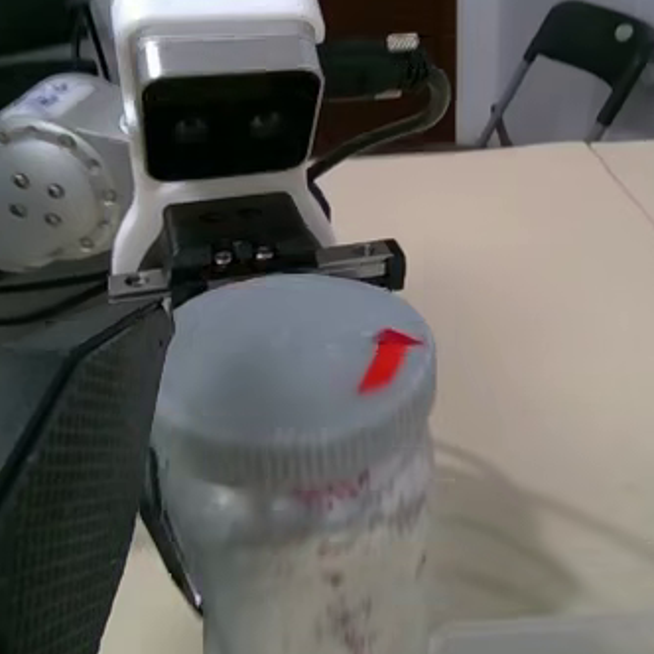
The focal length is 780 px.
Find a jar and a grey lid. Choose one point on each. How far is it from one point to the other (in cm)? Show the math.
Jar: pixel (298, 387), depth ≈ 11.6 cm
Grey lid: pixel (262, 406), depth ≈ 11.3 cm
Gap across the image ≈ 0.5 cm
Depth gap = 11.6 − 11.3 = 0.3 cm
Total distance = √(gap across the image² + depth gap²) = √(0.5² + 0.3²) = 0.6 cm
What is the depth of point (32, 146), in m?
0.27
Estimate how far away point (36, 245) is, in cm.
28.4
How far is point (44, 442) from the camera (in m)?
0.07
